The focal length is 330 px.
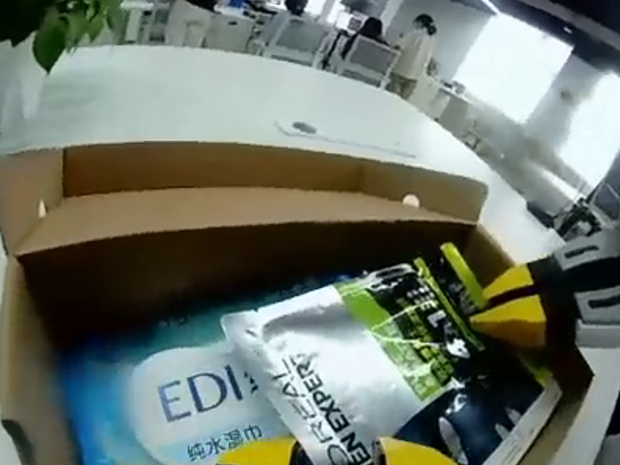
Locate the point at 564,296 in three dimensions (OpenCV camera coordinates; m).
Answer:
(0.144, 0.031, 0.144)

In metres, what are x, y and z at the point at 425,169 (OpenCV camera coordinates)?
(0.107, -0.062, 0.297)

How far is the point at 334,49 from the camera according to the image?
122.71 inches

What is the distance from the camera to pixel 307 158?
31.8cm

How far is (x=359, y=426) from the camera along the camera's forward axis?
0.373ft

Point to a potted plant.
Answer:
(13,11)

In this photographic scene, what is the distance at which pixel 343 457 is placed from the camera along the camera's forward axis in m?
0.103

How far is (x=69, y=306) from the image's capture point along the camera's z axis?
10.8cm

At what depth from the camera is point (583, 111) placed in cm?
299.0

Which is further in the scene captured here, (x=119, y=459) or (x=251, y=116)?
(x=251, y=116)

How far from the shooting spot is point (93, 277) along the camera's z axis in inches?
4.33

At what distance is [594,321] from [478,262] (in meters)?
0.114

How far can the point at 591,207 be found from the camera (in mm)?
773

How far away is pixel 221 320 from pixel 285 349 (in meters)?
0.033

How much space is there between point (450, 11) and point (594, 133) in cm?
310.0

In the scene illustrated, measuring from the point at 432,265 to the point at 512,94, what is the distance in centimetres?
492.9

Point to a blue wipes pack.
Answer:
(177, 410)

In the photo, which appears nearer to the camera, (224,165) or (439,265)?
(439,265)

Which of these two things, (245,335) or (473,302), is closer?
(245,335)
